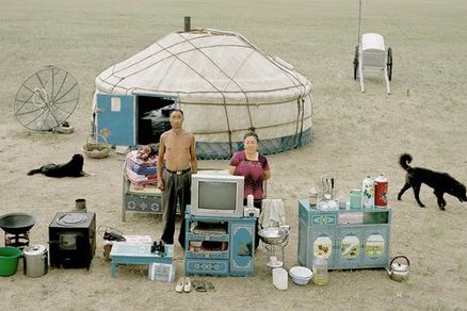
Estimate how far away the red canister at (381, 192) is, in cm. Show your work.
Edge pixels: (381, 174), (381, 207)
True span ≈ 35.9 cm
Span in pixels = 207 - 174 = 33 px
Focal length ≈ 720 px
Depth = focal length × true span / span in pixels = 720 × 35.9 / 33 = 783.3 cm
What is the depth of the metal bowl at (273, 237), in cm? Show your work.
Edge pixels: (258, 235), (288, 235)
True span ≈ 32.8 cm
Span in pixels = 288 - 258 = 30 px
Depth = focal length × true span / span in pixels = 720 × 32.8 / 30 = 787.2 cm
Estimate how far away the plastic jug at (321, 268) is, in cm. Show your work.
Edge pixels: (320, 255), (320, 285)
True span ≈ 32.8 cm
Span in pixels = 285 - 255 = 30 px
Depth = focal length × true span / span in pixels = 720 × 32.8 / 30 = 787.2 cm
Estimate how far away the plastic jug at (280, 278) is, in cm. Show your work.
Edge pixels: (280, 267), (280, 290)
True span ≈ 24.9 cm
Span in pixels = 290 - 267 = 23 px
Depth = focal length × true span / span in pixels = 720 × 24.9 / 23 = 779.5 cm
